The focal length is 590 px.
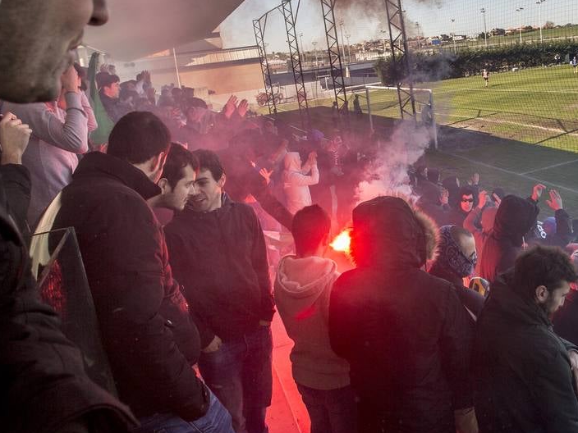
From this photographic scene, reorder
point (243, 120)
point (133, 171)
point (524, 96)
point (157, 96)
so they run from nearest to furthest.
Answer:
point (133, 171) → point (243, 120) → point (157, 96) → point (524, 96)

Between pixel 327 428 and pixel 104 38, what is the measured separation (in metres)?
11.3

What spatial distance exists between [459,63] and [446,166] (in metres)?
22.7

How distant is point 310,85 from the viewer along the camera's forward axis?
34631 mm

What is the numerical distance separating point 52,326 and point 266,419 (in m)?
3.07

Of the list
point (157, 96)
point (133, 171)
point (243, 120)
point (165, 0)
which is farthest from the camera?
point (157, 96)

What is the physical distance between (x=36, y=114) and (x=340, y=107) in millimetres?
22505

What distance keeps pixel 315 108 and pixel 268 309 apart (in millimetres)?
22965

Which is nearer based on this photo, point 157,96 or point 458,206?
point 458,206

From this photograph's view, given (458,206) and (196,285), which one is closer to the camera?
(196,285)

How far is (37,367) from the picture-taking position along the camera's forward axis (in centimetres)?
86

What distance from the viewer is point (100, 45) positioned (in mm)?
14862

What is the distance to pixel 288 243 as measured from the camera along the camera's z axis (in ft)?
20.2

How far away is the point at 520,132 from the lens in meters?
19.9

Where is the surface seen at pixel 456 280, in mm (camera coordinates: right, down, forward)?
(994, 379, 3404)

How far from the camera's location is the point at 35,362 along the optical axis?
0.87m

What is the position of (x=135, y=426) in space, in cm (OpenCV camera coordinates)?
(-20, 28, 87)

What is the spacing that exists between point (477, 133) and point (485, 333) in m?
19.5

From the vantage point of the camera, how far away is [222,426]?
2.34m

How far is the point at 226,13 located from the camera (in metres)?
13.5

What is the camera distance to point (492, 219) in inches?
178

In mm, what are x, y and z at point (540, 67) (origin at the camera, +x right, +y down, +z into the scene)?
(15252, -9042, 33265)

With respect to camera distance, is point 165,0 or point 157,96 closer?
point 165,0
